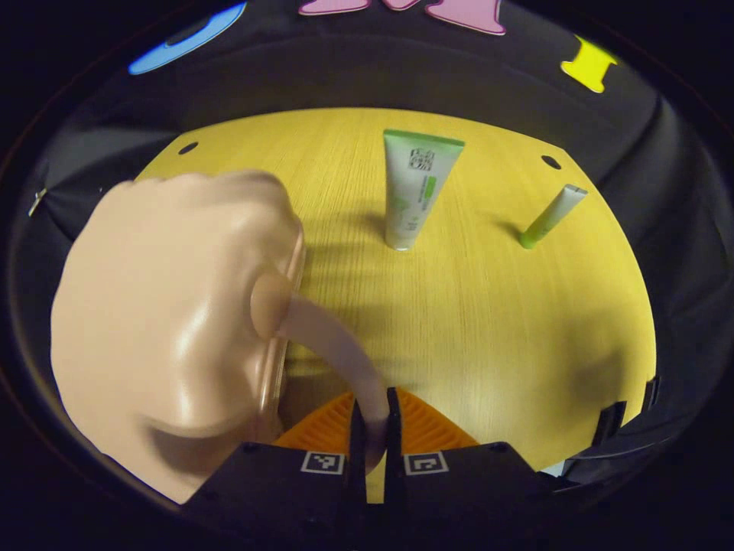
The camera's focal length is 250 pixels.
Of the point at column 335, row 127 and the point at column 511, row 353, the camera is farther from the point at column 335, row 127.
Measured from the camera, the farther of the point at column 467, row 443 and the wooden table at column 501, row 321 is the wooden table at column 501, row 321.
From the viewpoint of this photo, the point at column 514, row 312 is 0.235 m away.
